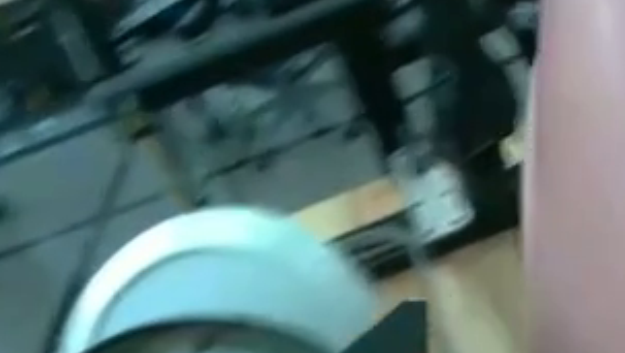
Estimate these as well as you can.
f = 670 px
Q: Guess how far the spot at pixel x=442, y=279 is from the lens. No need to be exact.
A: 61 centimeters
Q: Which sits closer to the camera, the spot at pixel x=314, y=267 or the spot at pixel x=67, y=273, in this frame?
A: The spot at pixel x=314, y=267
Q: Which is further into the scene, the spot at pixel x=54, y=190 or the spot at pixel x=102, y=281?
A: The spot at pixel x=54, y=190
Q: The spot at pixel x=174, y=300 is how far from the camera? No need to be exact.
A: 45 centimeters
